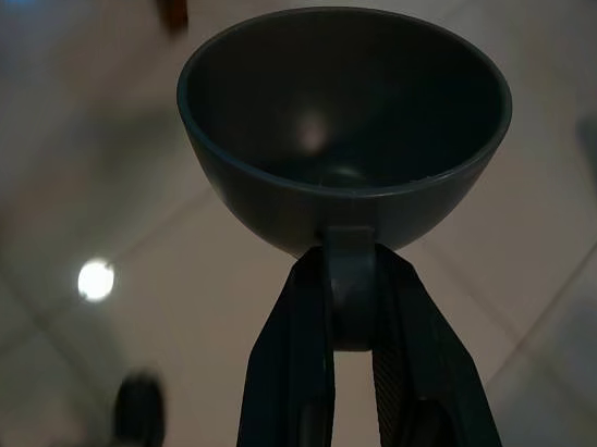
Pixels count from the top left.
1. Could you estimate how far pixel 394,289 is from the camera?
86mm
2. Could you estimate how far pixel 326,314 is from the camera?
77mm
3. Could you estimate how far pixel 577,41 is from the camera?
956mm
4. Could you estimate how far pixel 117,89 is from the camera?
807mm
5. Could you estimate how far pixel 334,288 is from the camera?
88mm
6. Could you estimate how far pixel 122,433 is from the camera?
584mm
